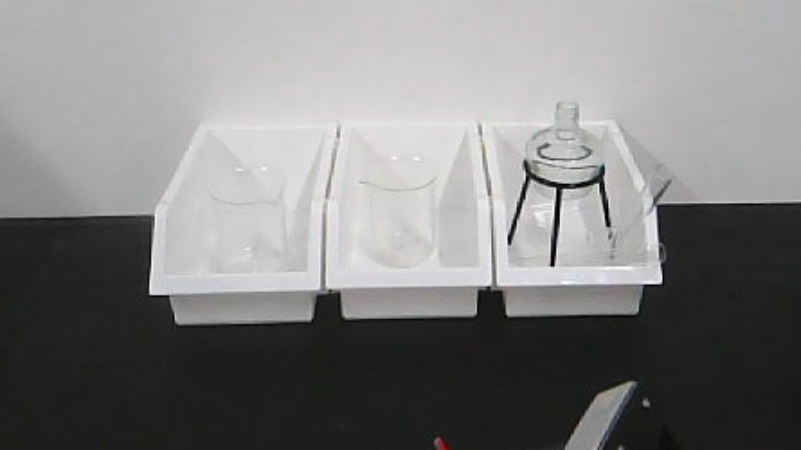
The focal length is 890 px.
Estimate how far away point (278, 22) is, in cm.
94.5
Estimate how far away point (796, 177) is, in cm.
106.0
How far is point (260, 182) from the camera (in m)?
1.000
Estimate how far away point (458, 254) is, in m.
0.957
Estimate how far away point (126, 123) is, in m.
0.988
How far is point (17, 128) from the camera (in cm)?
99.3
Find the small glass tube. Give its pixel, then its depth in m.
(648, 206), 0.837 m
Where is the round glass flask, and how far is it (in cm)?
(567, 152), 89.3 cm
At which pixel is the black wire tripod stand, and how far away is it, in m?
(557, 204), 1.020 m
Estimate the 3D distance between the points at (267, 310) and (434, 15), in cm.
35.3
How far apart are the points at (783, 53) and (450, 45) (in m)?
0.373
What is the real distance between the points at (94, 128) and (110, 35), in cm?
11.6
